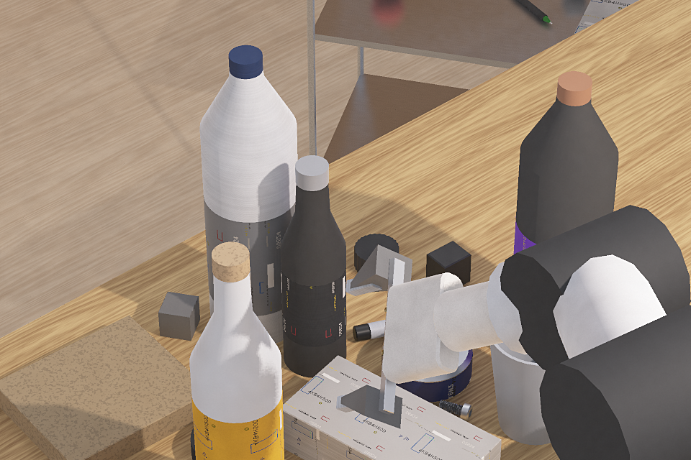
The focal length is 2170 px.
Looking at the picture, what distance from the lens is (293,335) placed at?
6.629 feet

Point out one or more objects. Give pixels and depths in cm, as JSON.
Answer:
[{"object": "bottle", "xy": [313, 275], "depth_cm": 196.4}]

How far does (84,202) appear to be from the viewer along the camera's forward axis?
3.69m

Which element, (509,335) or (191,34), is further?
(191,34)

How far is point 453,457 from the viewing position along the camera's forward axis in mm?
1896

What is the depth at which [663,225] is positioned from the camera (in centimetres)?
150.4

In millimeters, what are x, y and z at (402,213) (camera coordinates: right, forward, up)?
(59, 2235, 17)

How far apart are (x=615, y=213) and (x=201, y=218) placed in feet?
7.14

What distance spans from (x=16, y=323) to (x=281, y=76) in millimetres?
785

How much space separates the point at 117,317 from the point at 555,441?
2.816 ft

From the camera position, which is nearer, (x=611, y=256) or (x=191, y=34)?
(x=611, y=256)

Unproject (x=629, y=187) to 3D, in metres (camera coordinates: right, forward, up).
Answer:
(0.297, 2.266, 0.044)

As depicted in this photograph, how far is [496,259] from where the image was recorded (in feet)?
7.14

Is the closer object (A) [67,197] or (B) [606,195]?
(B) [606,195]

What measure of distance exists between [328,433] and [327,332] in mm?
125

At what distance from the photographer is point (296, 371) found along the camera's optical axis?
6.722 feet

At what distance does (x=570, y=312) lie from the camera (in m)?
1.43

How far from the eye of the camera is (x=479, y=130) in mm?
2343
